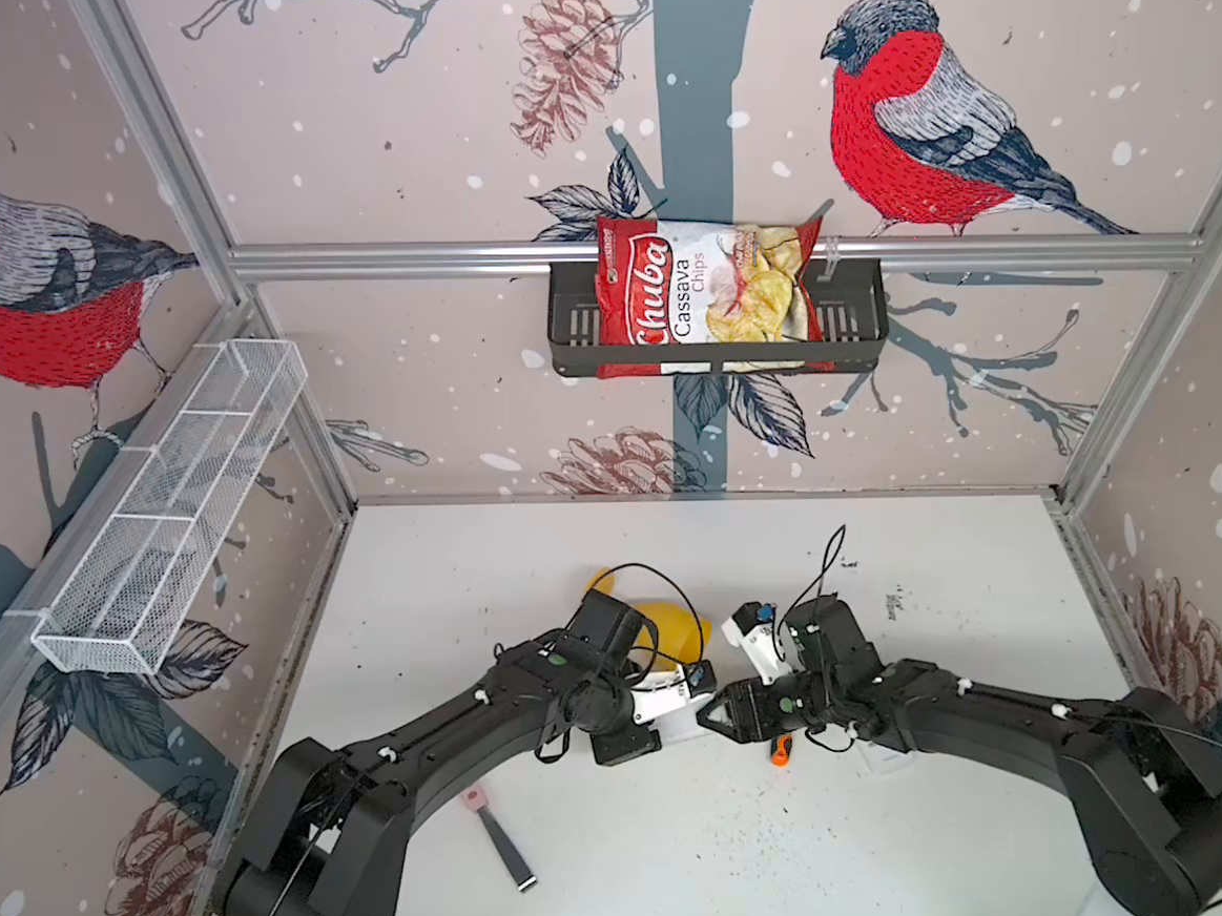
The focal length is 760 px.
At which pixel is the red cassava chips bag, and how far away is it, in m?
(670, 293), 0.884 m
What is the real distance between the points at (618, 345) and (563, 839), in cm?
58.4
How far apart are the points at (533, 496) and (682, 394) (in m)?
0.310
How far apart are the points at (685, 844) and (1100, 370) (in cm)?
87.6
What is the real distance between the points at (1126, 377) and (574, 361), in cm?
78.6
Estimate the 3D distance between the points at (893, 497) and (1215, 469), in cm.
44.5
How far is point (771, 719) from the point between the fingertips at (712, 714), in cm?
10.3
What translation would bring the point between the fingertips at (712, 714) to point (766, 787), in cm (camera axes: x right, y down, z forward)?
6.6, 9.2, 2.4
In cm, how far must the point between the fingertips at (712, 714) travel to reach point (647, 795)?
12.7
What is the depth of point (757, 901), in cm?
83.9
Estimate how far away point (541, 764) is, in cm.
73.6
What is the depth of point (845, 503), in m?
1.258
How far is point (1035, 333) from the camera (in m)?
1.066
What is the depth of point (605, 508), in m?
1.263
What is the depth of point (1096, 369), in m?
1.095
